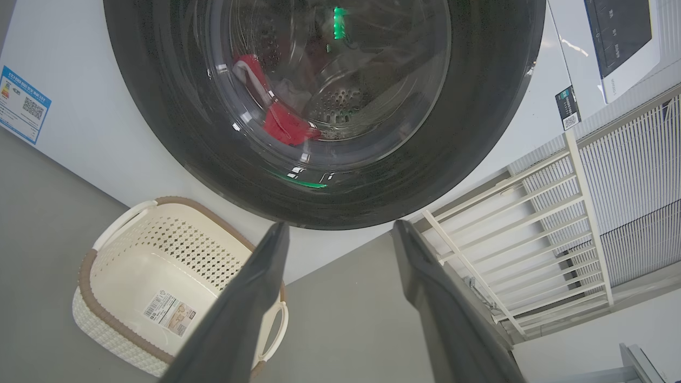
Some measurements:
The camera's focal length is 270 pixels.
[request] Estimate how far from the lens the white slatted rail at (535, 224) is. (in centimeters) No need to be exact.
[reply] 172
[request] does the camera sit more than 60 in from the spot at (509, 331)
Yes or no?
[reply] yes
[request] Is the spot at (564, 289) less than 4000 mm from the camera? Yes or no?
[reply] yes
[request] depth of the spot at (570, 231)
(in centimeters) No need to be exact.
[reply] 175
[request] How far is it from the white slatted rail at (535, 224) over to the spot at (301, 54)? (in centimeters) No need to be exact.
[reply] 194
